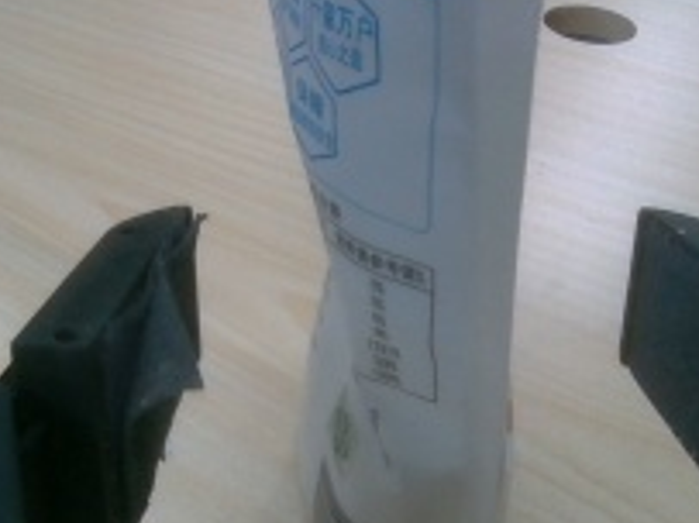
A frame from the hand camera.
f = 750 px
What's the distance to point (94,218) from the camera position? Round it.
Roughly 27 centimetres.

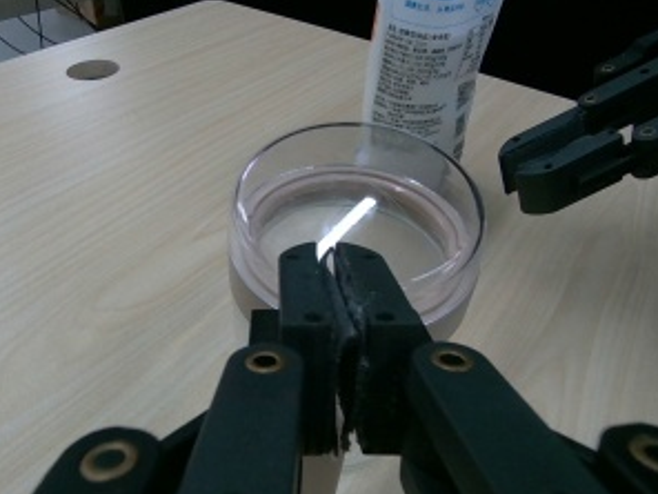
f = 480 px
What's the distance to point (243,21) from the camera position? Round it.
Roughly 58 centimetres.

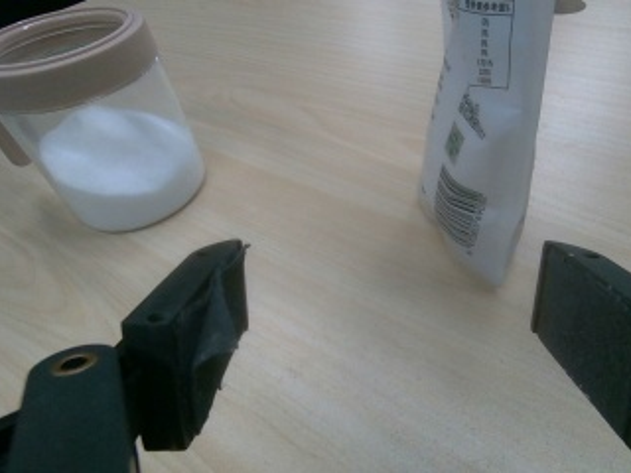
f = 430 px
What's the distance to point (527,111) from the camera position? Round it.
Roughly 13 centimetres.

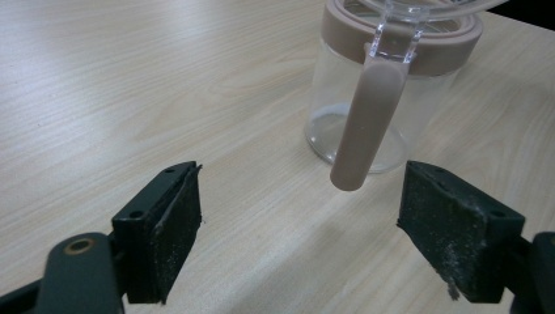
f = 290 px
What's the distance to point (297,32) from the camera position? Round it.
Roughly 34 centimetres.

